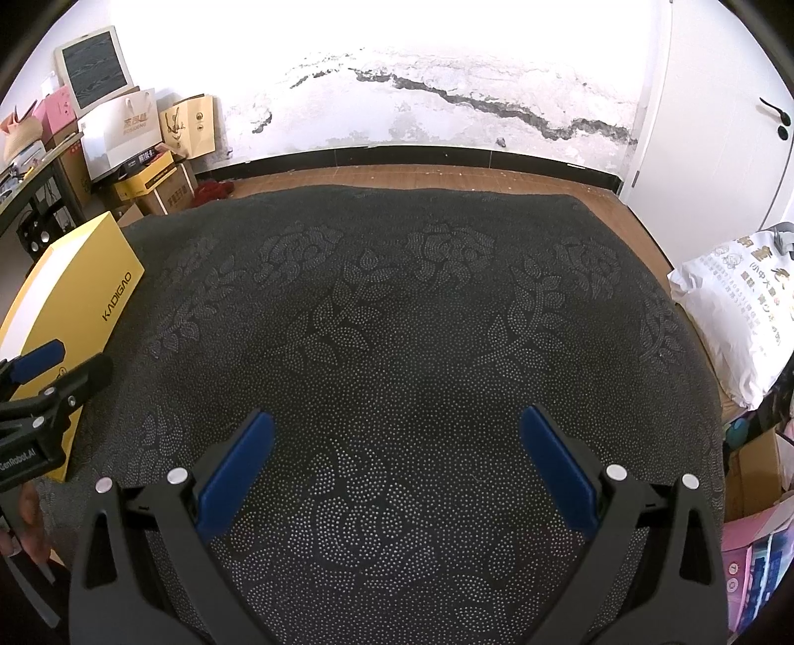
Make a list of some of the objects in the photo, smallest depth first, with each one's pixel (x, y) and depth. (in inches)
- tan paper bag: [187, 126]; 39.1 in
- cardboard box: [174, 193]; 43.4 in
- red cloth: [209, 190]; 48.0 in

